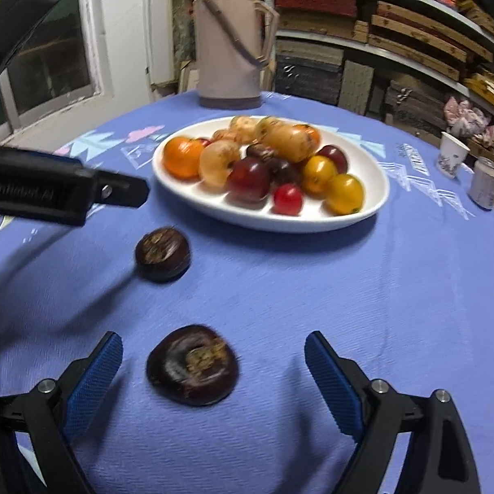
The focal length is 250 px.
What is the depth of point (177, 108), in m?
0.515
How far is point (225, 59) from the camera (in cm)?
40.4
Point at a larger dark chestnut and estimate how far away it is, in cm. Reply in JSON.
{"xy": [192, 366], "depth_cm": 11.5}
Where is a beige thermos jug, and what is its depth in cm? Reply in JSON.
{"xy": [233, 55], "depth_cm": 39.3}
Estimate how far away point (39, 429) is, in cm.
4.9
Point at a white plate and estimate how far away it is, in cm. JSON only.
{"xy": [314, 219], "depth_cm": 15.9}
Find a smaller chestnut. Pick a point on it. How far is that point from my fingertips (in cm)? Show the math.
Where the fingertips would meet: at (214, 336), depth: about 12.9 cm
Smaller chestnut: at (163, 258), depth: about 16.4 cm
Forward = object depth - fingertip depth = 16.4 - 12.9 = 3.5 cm
Right of the fingertips: about -3.4 cm
Down from the fingertips: about -4.3 cm
Total distance = sqrt(forward^2 + right^2 + down^2) = sqrt(3.5^2 + (-3.4)^2 + (-4.3)^2) = 6.5 cm
